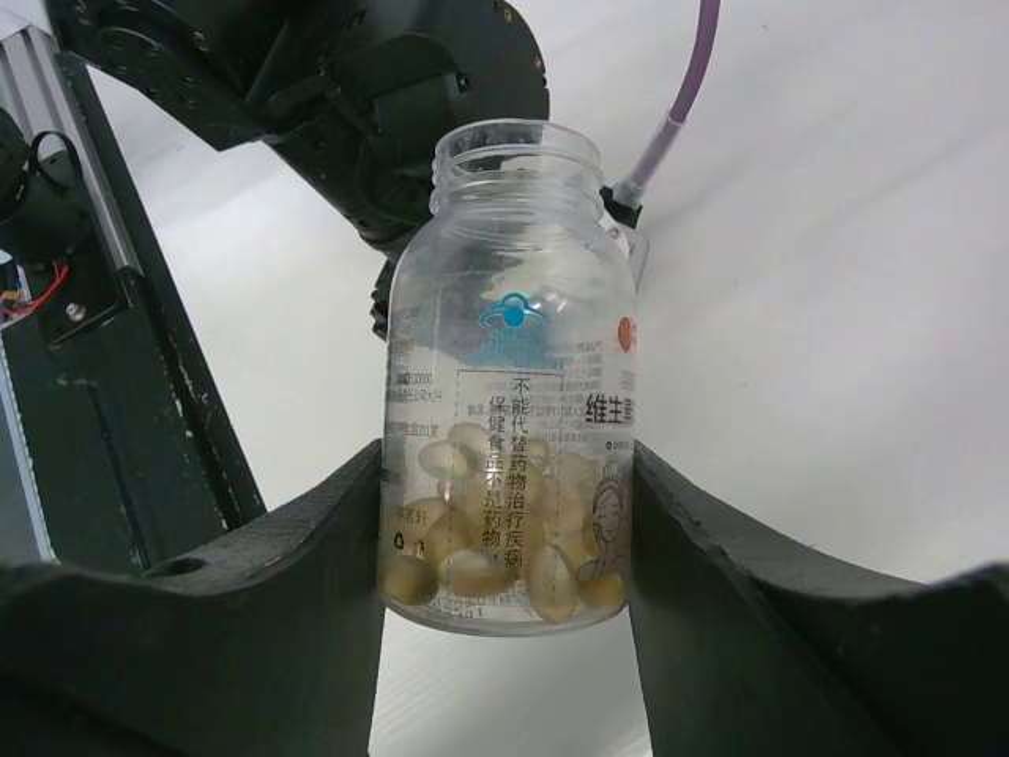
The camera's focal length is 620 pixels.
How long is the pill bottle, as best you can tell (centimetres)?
9.2
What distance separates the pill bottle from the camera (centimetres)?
10.5
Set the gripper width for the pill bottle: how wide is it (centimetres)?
4.8
